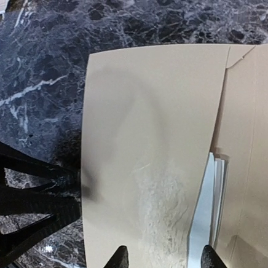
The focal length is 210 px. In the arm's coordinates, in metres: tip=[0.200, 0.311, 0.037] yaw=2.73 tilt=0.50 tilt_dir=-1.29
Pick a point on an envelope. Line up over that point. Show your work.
Envelope: pixel (145, 123)
Where the gripper would land: (179, 232)
Gap right in the picture ≈ -0.020 m
Gap up in the picture ≈ 0.064 m
Picture right, in the arm's axes = (cos(yaw), sin(yaw)) = (cos(2.73), sin(2.73)) = (-0.916, 0.400)
Picture up, in the arm's axes = (-sin(yaw), cos(yaw)) = (-0.400, -0.916)
Move = gap right · picture right + gap up · picture up = -0.020 · (-0.916, 0.400) + 0.064 · (-0.400, -0.916) = (-0.007, -0.067) m
New position = tip + move = (0.200, 0.311) + (-0.007, -0.067) = (0.193, 0.244) m
Length of the move = √((-0.007)² + (-0.067)²) = 0.067 m
Lined up before moving (within 0.02 m)? 0.067 ≥ 0.02, so no
